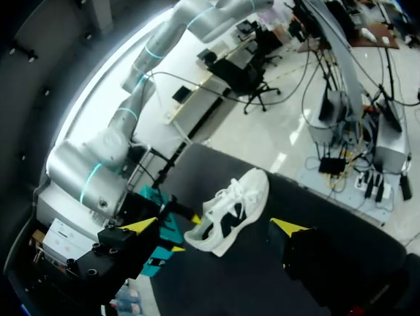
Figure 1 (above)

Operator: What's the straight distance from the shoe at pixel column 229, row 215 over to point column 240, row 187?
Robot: I'd say 3.1 inches.
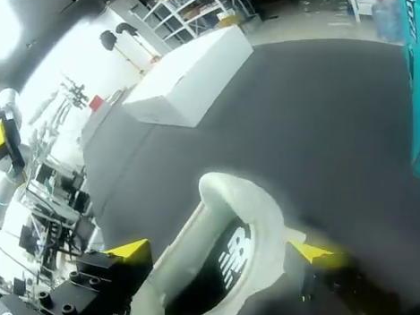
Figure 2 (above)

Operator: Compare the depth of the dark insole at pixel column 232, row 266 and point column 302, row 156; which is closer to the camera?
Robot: It looks like the dark insole at pixel column 232, row 266 is nearer.
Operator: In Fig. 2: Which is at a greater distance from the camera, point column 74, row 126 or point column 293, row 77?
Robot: Probably point column 74, row 126.
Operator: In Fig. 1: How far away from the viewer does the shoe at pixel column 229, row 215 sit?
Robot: I'd estimate 14.8 inches.
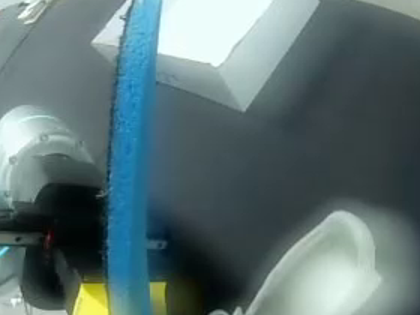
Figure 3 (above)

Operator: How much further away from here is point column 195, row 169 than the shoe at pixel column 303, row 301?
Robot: Point column 195, row 169 sits 8.0 inches further back.
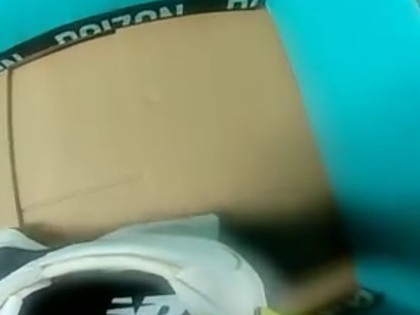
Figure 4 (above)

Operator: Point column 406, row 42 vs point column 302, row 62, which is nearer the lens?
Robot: Point column 406, row 42 is nearer.
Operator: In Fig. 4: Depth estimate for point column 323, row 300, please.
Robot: 8.1 inches from the camera.
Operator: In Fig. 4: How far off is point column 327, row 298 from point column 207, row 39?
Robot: I get 9.3 inches.
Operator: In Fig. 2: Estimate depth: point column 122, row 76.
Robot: Around 155.3 inches.
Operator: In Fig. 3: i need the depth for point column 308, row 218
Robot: 14.6 inches or so.
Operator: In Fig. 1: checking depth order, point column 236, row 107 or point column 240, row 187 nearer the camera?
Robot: Point column 240, row 187 is nearer.
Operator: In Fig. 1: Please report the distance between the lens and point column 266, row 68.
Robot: It's roughly 114.9 inches from the lens.
